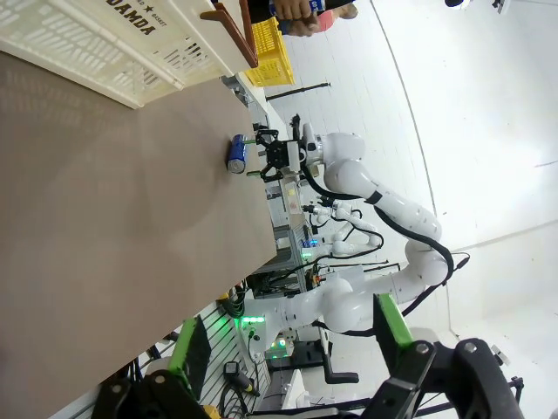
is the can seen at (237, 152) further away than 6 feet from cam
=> No.
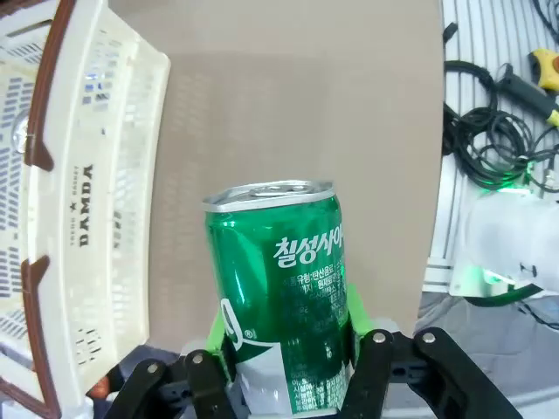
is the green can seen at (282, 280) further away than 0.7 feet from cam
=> No.
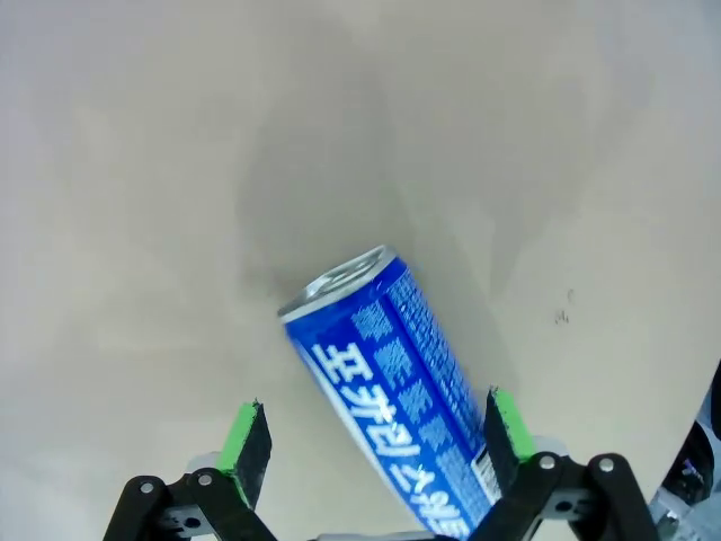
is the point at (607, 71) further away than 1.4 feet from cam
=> No.
